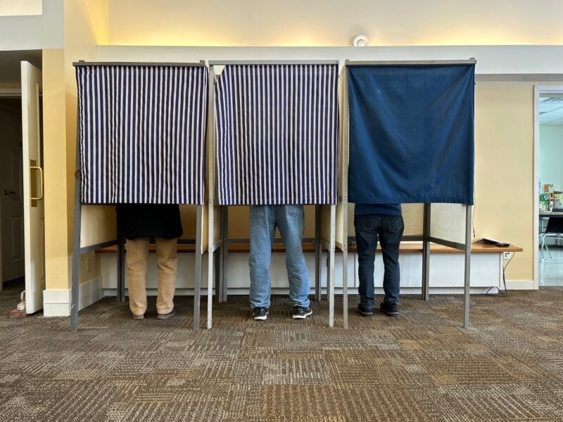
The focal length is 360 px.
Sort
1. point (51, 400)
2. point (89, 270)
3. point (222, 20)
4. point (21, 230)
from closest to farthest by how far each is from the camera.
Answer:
1. point (51, 400)
2. point (89, 270)
3. point (222, 20)
4. point (21, 230)

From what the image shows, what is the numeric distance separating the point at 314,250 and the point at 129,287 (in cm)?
159

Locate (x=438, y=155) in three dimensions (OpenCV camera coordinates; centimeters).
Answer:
(108, -38, 244)

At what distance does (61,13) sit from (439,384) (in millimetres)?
3513

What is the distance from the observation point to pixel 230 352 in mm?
2006

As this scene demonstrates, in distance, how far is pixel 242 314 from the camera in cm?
276

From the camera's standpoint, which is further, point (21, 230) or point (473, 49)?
point (21, 230)

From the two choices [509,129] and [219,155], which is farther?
[509,129]

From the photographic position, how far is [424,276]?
10.7ft

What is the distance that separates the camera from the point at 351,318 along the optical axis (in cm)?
266

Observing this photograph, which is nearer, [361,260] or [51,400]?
[51,400]

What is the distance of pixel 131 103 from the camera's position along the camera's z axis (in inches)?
93.6

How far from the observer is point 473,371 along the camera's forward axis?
1.79m

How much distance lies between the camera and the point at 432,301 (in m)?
3.19

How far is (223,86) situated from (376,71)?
104cm

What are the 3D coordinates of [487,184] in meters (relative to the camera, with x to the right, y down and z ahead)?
(2.15, -0.28, 3.72)

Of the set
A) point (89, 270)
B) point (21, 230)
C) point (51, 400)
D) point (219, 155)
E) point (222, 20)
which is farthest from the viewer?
point (21, 230)

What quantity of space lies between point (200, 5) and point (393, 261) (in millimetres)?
3171

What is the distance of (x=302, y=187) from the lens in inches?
95.3

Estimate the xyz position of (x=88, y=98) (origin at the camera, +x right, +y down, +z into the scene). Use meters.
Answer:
(-1.29, -0.76, 2.38)

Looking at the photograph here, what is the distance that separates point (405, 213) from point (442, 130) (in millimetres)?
1185

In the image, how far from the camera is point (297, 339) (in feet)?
7.27

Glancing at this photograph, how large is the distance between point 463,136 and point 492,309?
1.51 metres
